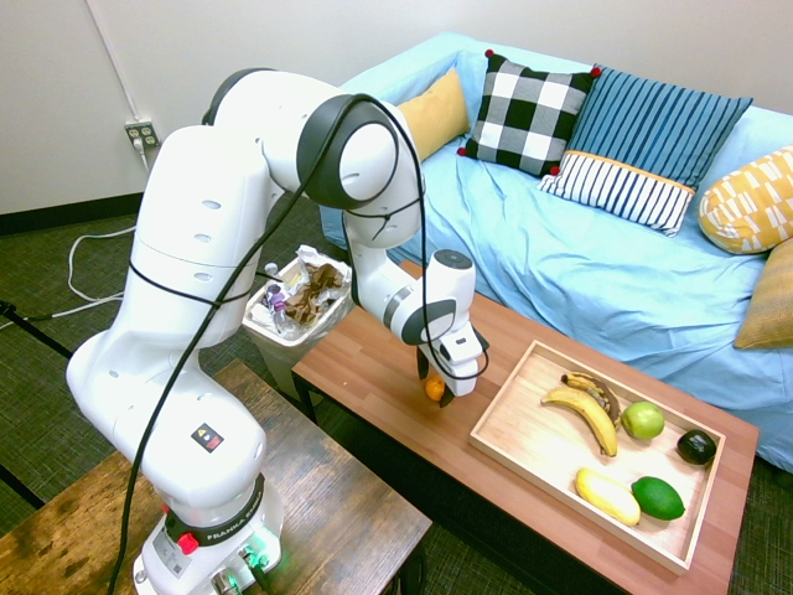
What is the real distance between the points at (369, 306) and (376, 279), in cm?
4.9
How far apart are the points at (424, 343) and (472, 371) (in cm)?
15.0
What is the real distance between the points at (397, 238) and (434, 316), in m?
0.212
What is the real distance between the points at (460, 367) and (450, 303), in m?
0.145
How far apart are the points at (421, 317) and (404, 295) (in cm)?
5.2
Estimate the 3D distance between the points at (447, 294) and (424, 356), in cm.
26.7
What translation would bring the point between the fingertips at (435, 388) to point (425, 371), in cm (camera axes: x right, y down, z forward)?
-2.1, -3.5, 1.4
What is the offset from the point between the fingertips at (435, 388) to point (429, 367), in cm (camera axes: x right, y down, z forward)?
-1.3, -4.4, 1.3
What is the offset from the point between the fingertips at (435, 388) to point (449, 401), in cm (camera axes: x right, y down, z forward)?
2.5, 1.8, -4.2
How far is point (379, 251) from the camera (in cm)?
65.4
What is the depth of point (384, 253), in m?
0.653
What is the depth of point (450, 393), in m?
1.004
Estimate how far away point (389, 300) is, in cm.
82.4
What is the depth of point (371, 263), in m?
0.788
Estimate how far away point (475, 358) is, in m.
0.915
